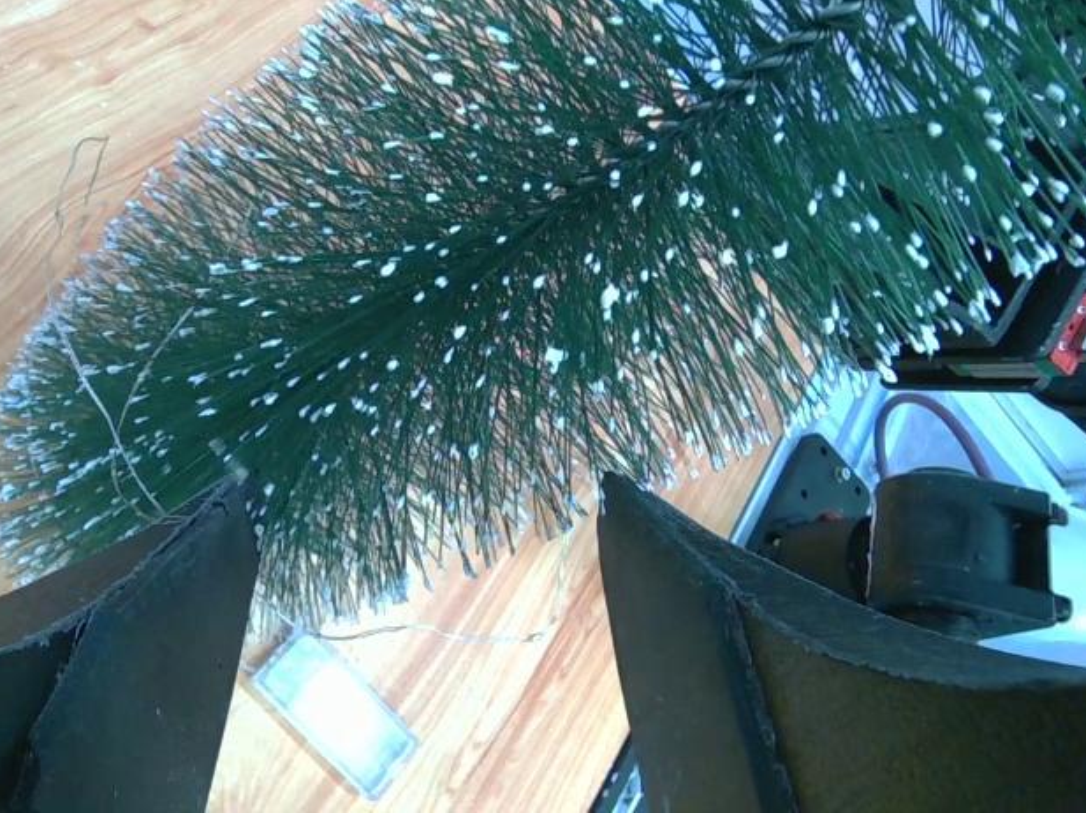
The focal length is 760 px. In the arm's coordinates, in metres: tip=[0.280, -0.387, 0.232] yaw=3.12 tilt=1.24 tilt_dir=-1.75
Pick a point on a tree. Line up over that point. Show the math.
Tree: at (594, 196)
Spot straight below the gripper: (222, 572)
Offset right in the image: about 0.024 m
Offset up in the image: about 0.058 m
Image right, in the arm's axes = (cos(yaw), sin(yaw)) = (cos(3.12), sin(3.12)) = (-1.000, 0.022)
Image up, in the arm's axes = (-sin(yaw), cos(yaw)) = (-0.022, -1.000)
Move = offset right * image right + offset up * image up = 0.024 * (-1.000, 0.022) + 0.058 * (-0.022, -1.000) = (-0.025, -0.057) m
New position = tip + move = (0.280, -0.387) + (-0.025, -0.057) = (0.255, -0.444) m
Length of the move = sqrt((-0.025)^2 + (-0.057)^2) = 0.062 m
Already lined up (within 0.02 m)? 0.062 >= 0.02, so no
